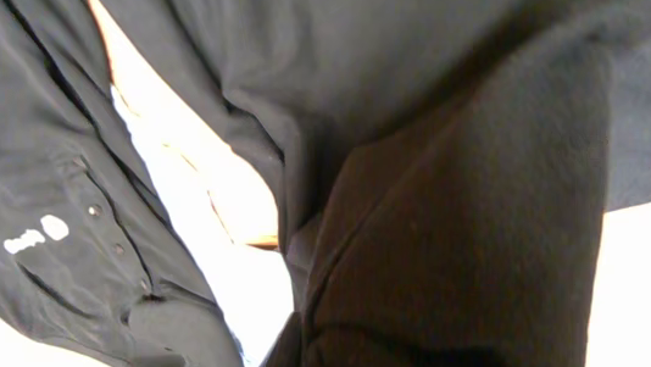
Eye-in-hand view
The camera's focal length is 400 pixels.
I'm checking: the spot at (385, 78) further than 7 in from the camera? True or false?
True.
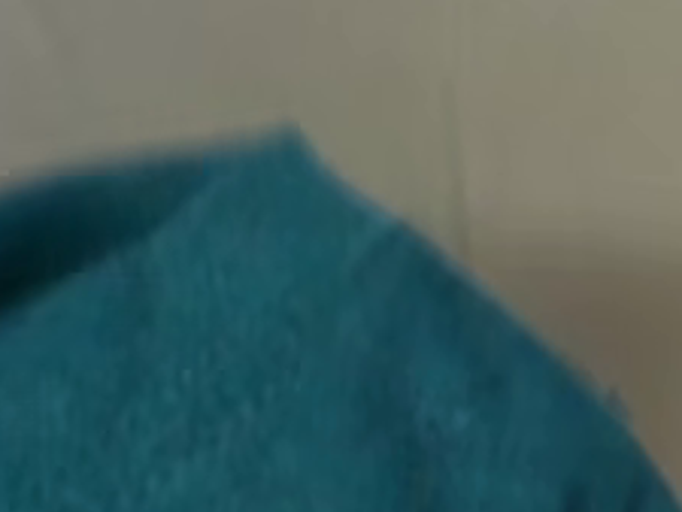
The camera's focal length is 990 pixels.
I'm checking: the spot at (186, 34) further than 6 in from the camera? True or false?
True.
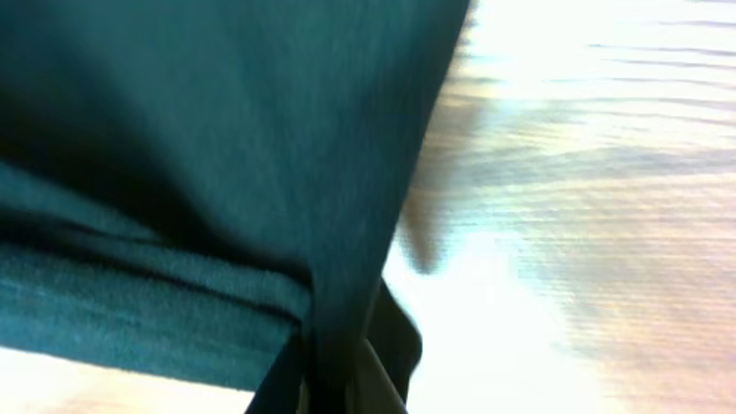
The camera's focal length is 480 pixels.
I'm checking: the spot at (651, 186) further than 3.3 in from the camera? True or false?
True.
